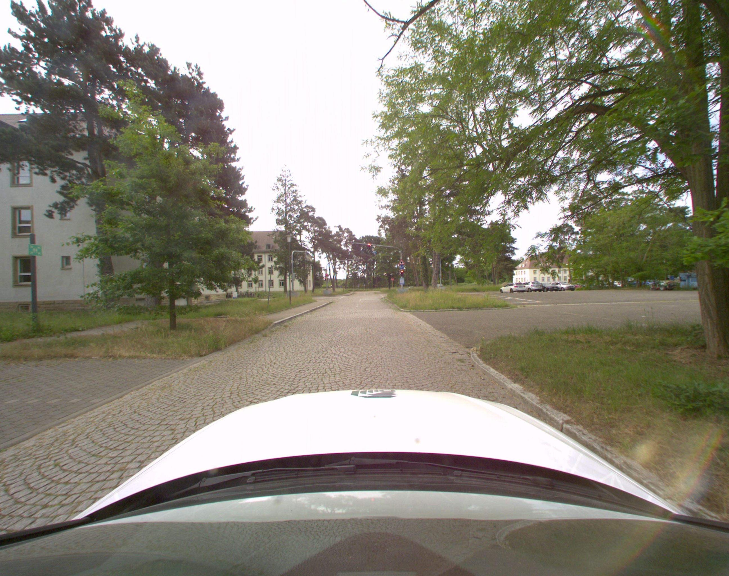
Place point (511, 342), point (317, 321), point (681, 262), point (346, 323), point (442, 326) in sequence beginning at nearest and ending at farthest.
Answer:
point (681, 262), point (511, 342), point (442, 326), point (346, 323), point (317, 321)

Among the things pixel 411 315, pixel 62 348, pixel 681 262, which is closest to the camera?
pixel 681 262

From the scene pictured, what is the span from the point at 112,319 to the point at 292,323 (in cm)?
835

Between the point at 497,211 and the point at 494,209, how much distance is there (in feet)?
0.38

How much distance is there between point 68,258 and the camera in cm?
1945

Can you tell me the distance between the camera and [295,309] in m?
18.9

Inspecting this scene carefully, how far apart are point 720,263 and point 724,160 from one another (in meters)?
0.85

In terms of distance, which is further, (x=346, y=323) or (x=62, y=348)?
(x=346, y=323)

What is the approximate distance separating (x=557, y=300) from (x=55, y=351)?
25438 millimetres

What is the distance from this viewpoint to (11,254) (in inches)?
757

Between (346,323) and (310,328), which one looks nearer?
(310,328)

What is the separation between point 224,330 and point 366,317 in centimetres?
654

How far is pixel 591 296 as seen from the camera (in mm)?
22219

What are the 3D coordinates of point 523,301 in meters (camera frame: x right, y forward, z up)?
(11.59, 20.49, -1.11)

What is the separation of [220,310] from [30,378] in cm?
936

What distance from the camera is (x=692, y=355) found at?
436 centimetres

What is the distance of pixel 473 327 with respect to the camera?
31.1 feet

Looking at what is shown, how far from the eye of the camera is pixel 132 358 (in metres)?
6.59

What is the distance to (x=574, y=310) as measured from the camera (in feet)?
44.5

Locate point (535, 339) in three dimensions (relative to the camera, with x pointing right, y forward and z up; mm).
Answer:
(3693, 6074, -1157)

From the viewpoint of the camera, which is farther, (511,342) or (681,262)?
(511,342)

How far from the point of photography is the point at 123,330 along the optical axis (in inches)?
387

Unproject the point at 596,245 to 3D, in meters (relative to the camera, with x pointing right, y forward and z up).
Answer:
(28.71, 34.51, 5.12)
